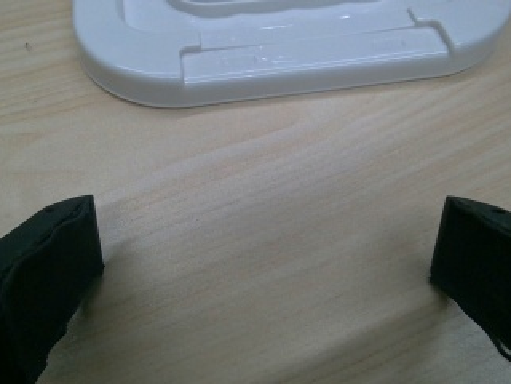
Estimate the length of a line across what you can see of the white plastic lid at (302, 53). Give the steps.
Real size ≈ 14.5 cm
Edge pixels: (83, 53), (489, 53)
Size in the image = 489 - 83 = 406 px
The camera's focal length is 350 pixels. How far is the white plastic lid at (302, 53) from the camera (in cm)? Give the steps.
Depth = focal length × real size / size in the image = 350 × 14.5 / 406 = 12.5 cm
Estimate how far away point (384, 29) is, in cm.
12.4
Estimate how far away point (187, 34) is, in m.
0.121
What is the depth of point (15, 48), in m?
0.136
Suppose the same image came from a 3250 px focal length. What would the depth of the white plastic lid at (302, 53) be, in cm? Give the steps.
Depth = focal length × real size / size in the image = 3250 × 14.5 / 406 = 116.1 cm
